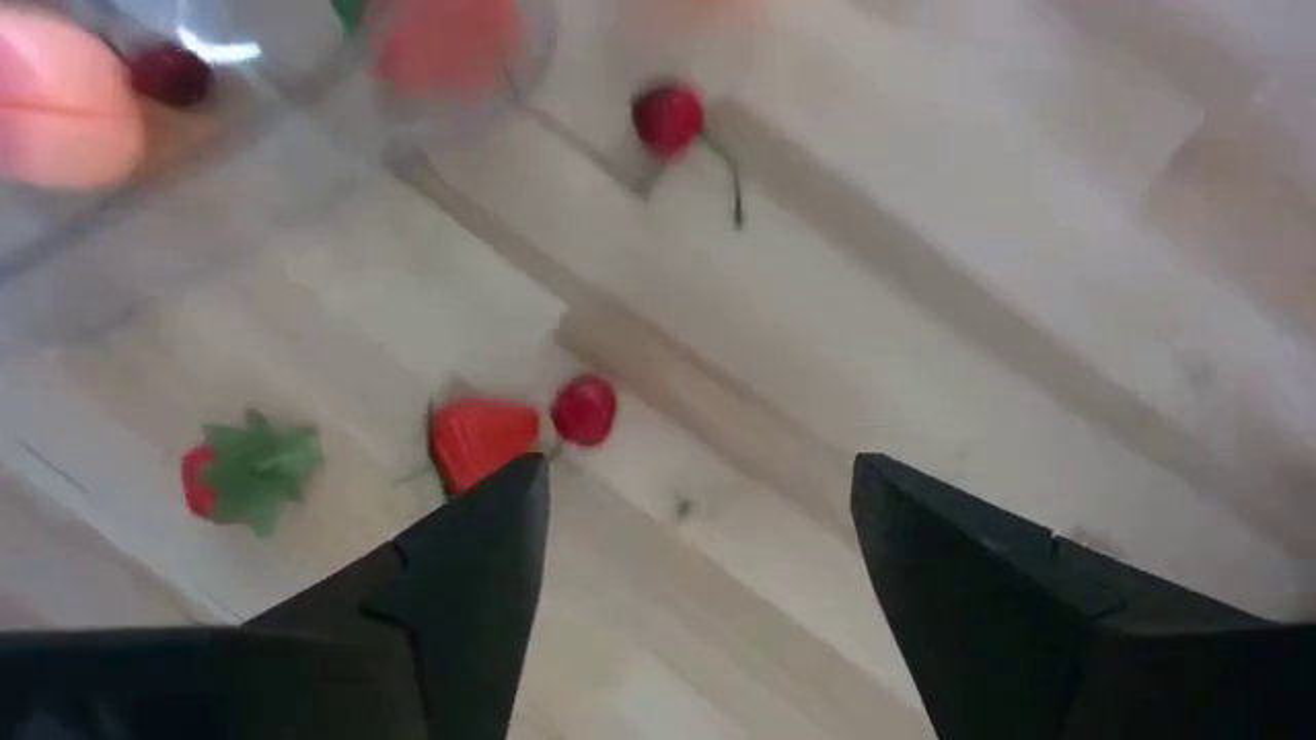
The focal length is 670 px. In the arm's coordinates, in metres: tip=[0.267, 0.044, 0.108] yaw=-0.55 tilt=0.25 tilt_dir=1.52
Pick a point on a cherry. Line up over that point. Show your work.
Cherry: pixel (582, 408)
Spot straight below the gripper: (732, 373)
Error right in the picture ≈ -0.048 m
Error up in the picture ≈ -0.010 m
Picture right, in the arm's axes = (cos(yaw), sin(yaw)) = (cos(-0.55), sin(-0.55)) = (0.853, -0.523)
Picture up, in the arm's axes = (-sin(yaw), cos(yaw)) = (0.523, 0.853)
Move = error right · picture right + error up · picture up = -0.048 · (0.853, -0.523) + (-0.010) · (0.523, 0.853) = (-0.046, 0.017) m
Target = tip + move = (0.267, 0.044) + (-0.046, 0.017) = (0.221, 0.061) m
Distance to move = √((-0.046)² + 0.017²) = 0.049 m
Lined up before moving (within 0.02 m)? 0.049 ≥ 0.02, so no
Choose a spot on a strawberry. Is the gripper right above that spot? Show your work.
Strawberry: pixel (484, 436)
Spot straight below the gripper: (732, 373)
Error right in the picture ≈ -0.080 m
Error up in the picture ≈ -0.019 m
Picture right, in the arm's axes = (cos(yaw), sin(yaw)) = (cos(-0.55), sin(-0.55)) = (0.853, -0.523)
Picture up, in the arm's axes = (-sin(yaw), cos(yaw)) = (0.523, 0.853)
Move = error right · picture right + error up · picture up = -0.080 · (0.853, -0.523) + (-0.019) · (0.523, 0.853) = (-0.078, 0.026) m
Target = tip + move = (0.267, 0.044) + (-0.078, 0.026) = (0.189, 0.070) m
Distance to move = √((-0.078)² + 0.026²) = 0.082 m
Lined up (within 0.02 m)? 0.082 ≥ 0.02, so no
